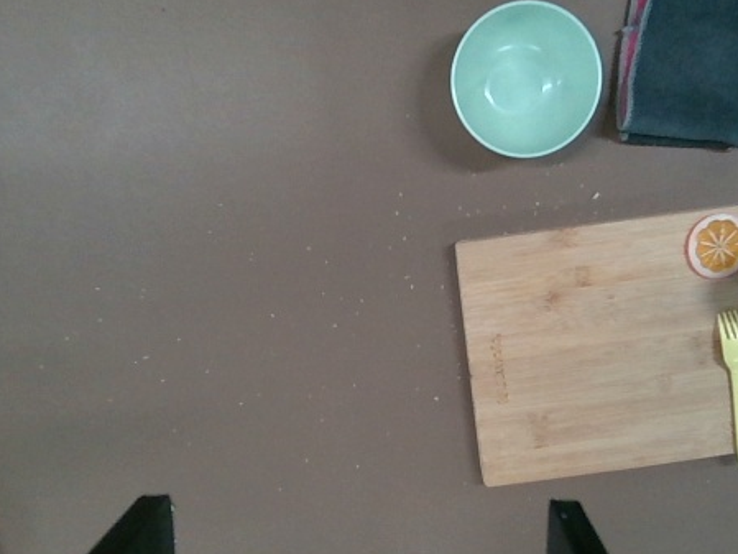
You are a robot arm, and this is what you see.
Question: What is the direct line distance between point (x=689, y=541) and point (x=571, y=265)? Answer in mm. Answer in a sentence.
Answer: The estimated distance from point (x=571, y=265) to point (x=689, y=541) is 316 mm.

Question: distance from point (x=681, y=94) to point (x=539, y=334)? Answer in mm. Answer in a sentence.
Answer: In the real scene, point (x=681, y=94) and point (x=539, y=334) are separated by 240 mm, point to point.

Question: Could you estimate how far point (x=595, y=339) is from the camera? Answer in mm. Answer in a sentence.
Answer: The estimated depth of point (x=595, y=339) from the camera is 571 mm.

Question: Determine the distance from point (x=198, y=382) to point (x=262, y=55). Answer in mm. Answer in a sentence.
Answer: distance from point (x=198, y=382) to point (x=262, y=55) is roughly 304 mm

